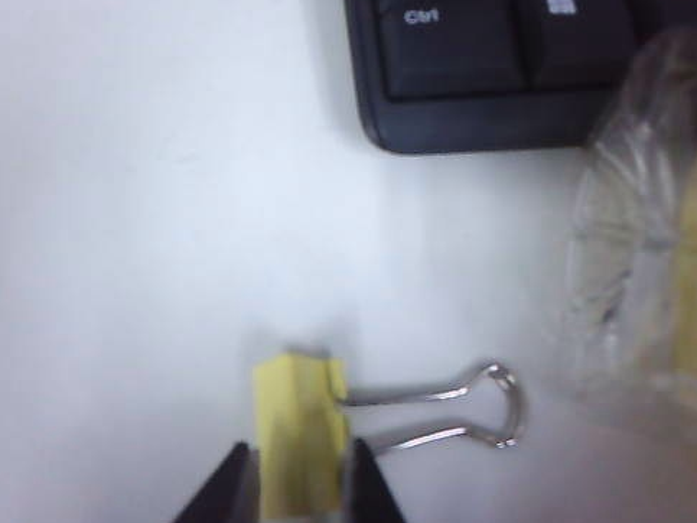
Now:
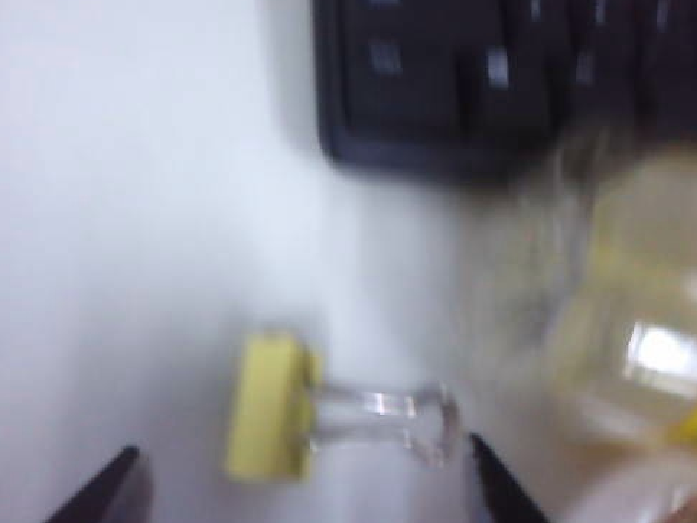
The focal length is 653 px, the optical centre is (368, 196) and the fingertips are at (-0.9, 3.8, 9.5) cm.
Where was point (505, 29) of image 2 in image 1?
out of view
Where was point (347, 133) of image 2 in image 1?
[390, 111]
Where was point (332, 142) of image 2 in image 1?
[376, 125]
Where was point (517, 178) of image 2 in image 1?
[596, 125]
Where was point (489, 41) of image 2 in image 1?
out of view
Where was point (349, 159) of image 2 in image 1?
[396, 142]
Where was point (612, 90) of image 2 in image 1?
out of view
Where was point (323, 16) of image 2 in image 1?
out of view
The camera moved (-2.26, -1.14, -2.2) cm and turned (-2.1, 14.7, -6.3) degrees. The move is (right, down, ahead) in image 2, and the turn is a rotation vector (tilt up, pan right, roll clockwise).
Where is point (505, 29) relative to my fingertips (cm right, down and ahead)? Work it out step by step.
Match in image 1: out of view, so can't triangulate
Estimated depth ≈ 16.1 cm
Right of the camera = (x - centre x) × depth / focal length = (505 - 368) × 16.1 / 653 = 3.4 cm
Down from the camera = (y - centre y) × depth / focal length = (29 - 196) × 16.1 / 653 = -4.1 cm
Offset = (right, down, depth) - fingertips = (3.4, -4.1, 16.1) - (-0.9, 3.8, 9.5) = (4.3, -7.9, 6.6) cm
Between the fingers? no
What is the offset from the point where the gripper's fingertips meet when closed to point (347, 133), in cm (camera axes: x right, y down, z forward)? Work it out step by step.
Match in image 1: (390, 111)
Lens distortion: small
Corrected for the turn = (390, 111) rotated by (2.1, -14.7, 6.3) degrees = (231, 78)
Shift in x = 231 - 347 = -116 px
Pixels from centre = 231 - 368 = -137 px
Depth = (focal length × move right - pixels from centre × move ahead) / shift = (653 × (-2.26) - (-137) × (-2.2)) / (-116) = (-1475.78 - 301.4) / (-116) = -1777.18 / (-116) = 15.3 cm
Right of the camera = (x - centre x) × depth / focal length = (347 - 368) × 15.3 / 653 = -0.5 cm
Down from the camera = (y - centre y) × depth / focal length = (133 - 196) × 15.3 / 653 = -1.5 cm
Offset = (right, down, depth) - fingertips = (-0.5, -1.5, 15.3) - (-0.9, 3.8, 9.5) = (0.4, -5.3, 5.8) cm
Between the fingers? no
